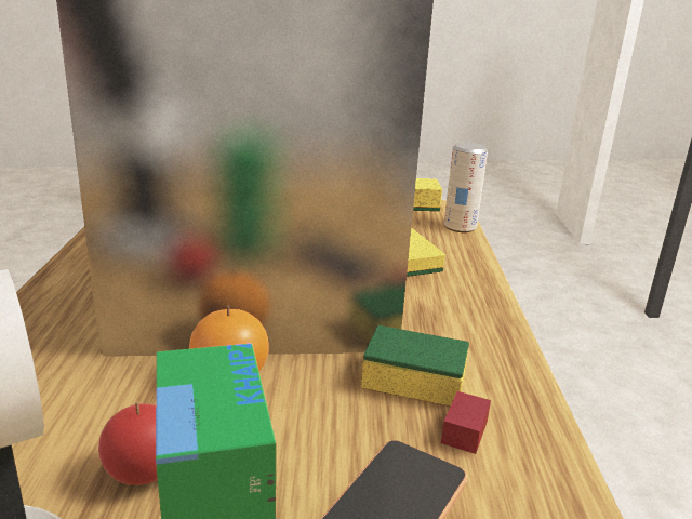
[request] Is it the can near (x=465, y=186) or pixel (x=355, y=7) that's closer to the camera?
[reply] pixel (x=355, y=7)
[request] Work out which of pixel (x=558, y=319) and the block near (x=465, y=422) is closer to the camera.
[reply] the block near (x=465, y=422)
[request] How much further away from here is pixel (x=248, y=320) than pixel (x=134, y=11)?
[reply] 0.080 meters
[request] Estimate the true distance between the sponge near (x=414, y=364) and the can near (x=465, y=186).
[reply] 0.454 meters
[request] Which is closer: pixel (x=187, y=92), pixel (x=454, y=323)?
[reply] pixel (x=187, y=92)
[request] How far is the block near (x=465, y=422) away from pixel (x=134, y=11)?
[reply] 0.441 meters
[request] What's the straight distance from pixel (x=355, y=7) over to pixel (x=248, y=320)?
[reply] 0.296 meters
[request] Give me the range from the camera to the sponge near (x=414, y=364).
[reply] 0.608 meters
